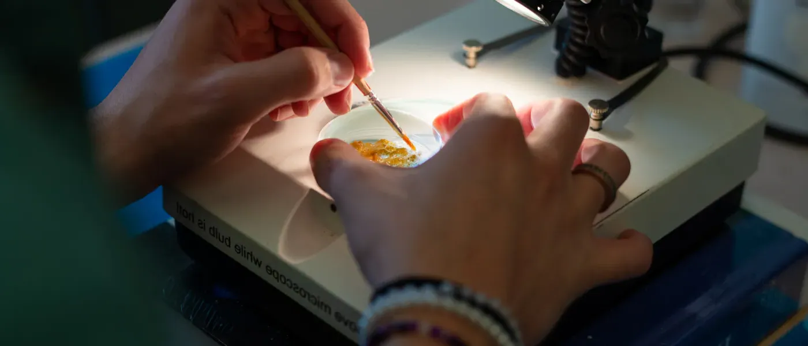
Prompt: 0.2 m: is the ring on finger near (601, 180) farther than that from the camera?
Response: yes

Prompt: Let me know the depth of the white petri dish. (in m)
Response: 0.593 m

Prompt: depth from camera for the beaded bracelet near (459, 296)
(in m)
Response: 0.427 m

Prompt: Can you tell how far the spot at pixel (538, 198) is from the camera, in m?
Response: 0.465 m

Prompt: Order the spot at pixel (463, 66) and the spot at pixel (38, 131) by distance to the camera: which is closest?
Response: the spot at pixel (38, 131)

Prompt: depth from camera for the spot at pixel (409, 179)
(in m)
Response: 0.460 m

